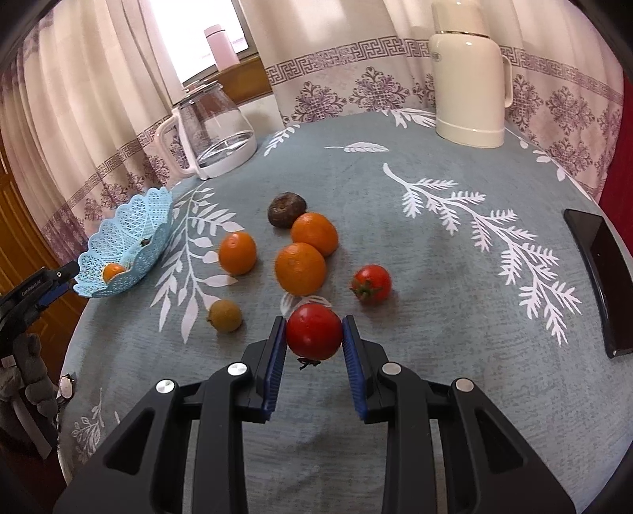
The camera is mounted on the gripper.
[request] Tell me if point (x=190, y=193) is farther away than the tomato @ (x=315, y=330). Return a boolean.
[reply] true
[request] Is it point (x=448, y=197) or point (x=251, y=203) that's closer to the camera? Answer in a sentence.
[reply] Point (x=448, y=197) is closer to the camera.
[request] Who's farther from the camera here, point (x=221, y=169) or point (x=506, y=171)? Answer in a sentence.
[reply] The farther one is point (x=221, y=169).
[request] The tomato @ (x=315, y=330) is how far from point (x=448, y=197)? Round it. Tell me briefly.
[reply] Roughly 8 inches.
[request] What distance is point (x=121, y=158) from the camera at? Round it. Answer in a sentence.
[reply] It's about 22 inches away.
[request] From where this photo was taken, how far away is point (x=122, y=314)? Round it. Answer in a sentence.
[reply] I'd say 9 inches.
